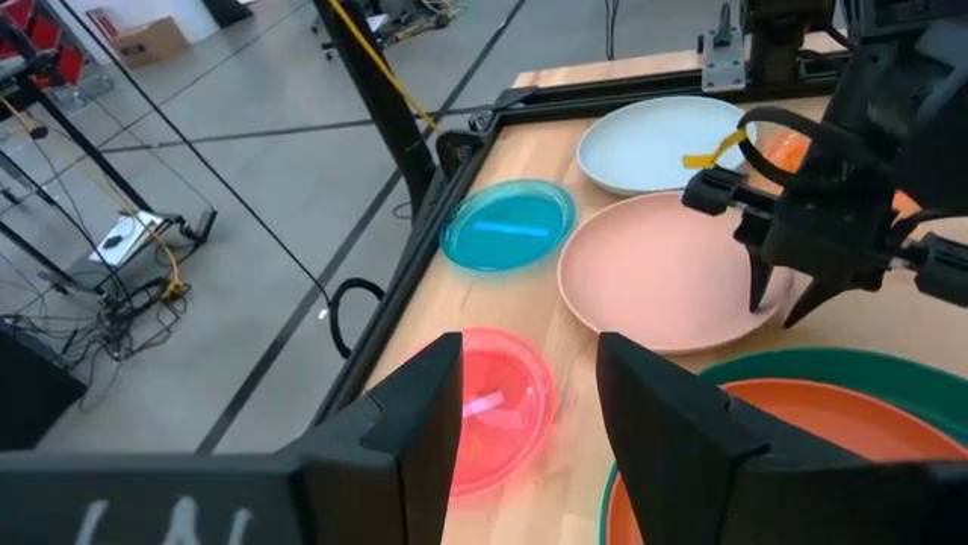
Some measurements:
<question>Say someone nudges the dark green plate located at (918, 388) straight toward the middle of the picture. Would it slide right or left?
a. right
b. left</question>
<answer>b</answer>
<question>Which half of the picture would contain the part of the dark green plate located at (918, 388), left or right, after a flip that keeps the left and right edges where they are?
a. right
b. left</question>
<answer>a</answer>
